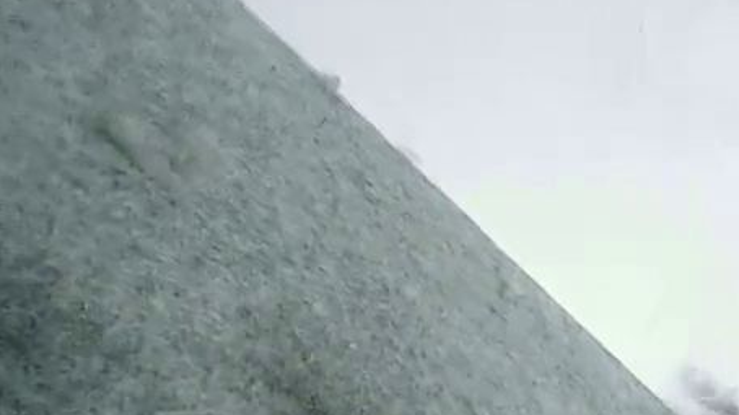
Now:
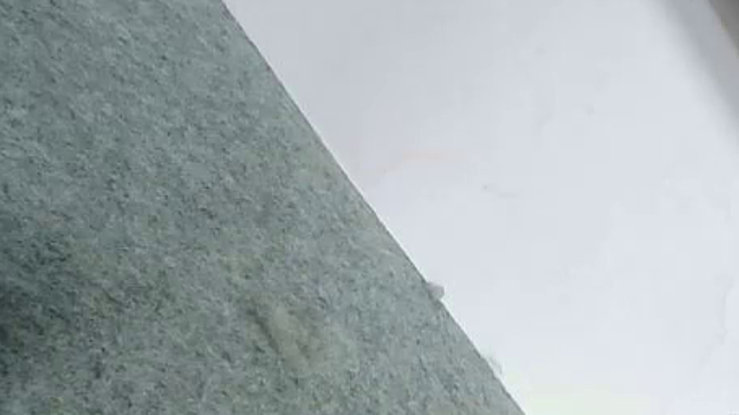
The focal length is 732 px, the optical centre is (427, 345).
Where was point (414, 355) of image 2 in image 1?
[315, 156]
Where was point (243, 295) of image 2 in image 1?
[86, 114]
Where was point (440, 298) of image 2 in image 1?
[336, 89]
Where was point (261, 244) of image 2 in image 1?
[98, 53]
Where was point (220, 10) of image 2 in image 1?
out of view
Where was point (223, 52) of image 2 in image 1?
out of view
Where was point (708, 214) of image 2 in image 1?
out of view
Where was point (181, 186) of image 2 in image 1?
out of view
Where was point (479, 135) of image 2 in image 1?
out of view
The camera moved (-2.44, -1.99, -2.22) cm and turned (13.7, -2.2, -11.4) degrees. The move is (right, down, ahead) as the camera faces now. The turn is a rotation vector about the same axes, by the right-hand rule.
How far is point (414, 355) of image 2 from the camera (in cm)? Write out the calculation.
In image 1: (315, 156)
Lens distortion: small
Without the rotation = (315, 156) rotated by (-13.7, 2.2, 11.4) degrees = (368, 320)
Shift in x = 368 - 414 = -46 px
Pixels from centre = 368 - 427 = -59 px
Depth = (focal length * move right - pixels from centre * move ahead) / shift = (732 * (-2.44) - (-59) * (-2.22)) / (-46) = (-1786.08 - 130.98) / (-46) = -1917.06 / (-46) = 41.7 cm
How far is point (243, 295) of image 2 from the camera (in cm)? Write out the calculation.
In image 1: (86, 114)
Lens distortion: small
Without the rotation = (86, 114) rotated by (-13.7, 2.2, 11.4) degrees = (168, 242)
Shift in x = 168 - 243 = -75 px
Pixels from centre = 168 - 427 = -259 px
Depth = (focal length * move right - pixels from centre * move ahead) / shift = (732 * (-2.44) - (-259) * (-2.22)) / (-75) = (-1786.08 - 574.98) / (-75) = -2361.06 / (-75) = 31.5 cm
